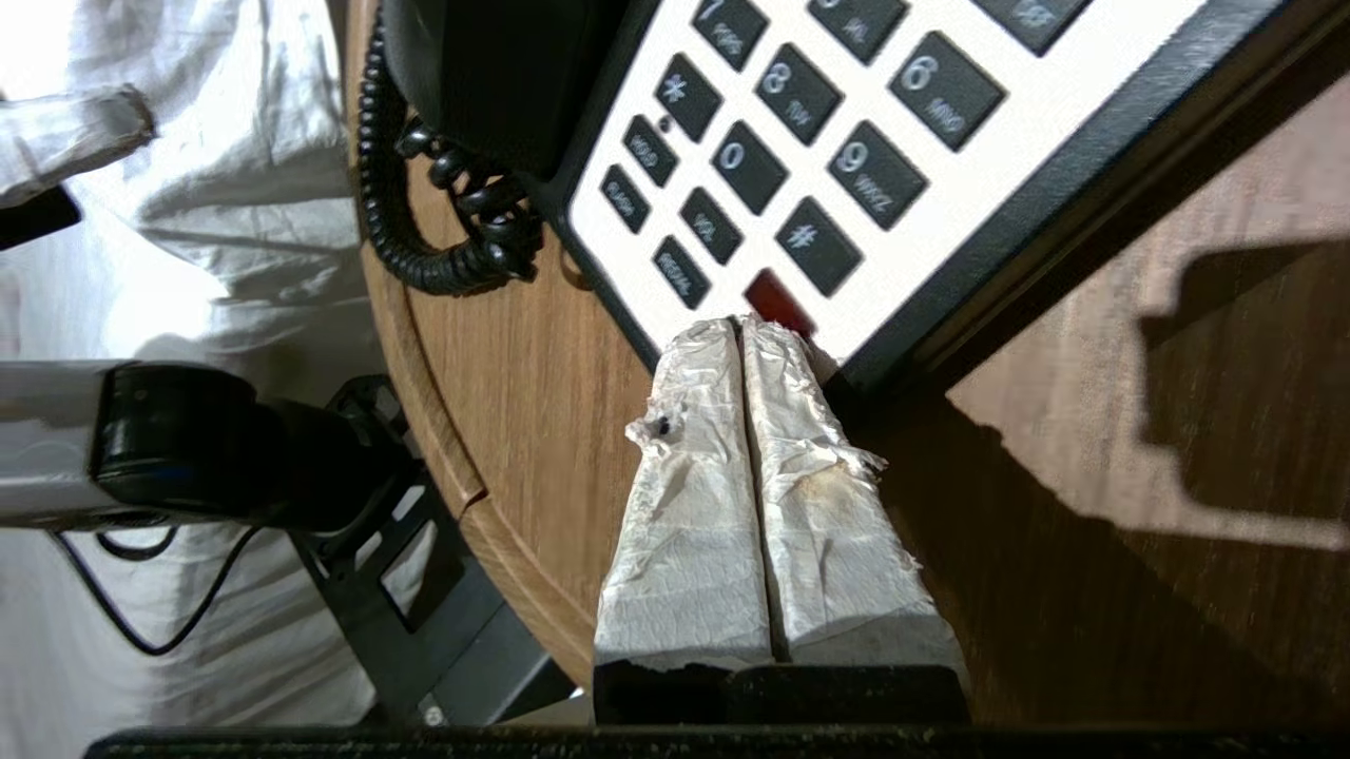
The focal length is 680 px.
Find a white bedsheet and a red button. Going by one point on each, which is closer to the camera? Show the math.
White bedsheet: pixel (204, 270), depth ≈ 43.2 cm
Red button: pixel (775, 307), depth ≈ 12.1 cm
Comparison: 12.1 < 43.2
Answer: red button
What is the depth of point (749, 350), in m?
0.113
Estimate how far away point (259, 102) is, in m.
0.374
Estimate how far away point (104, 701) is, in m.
0.704
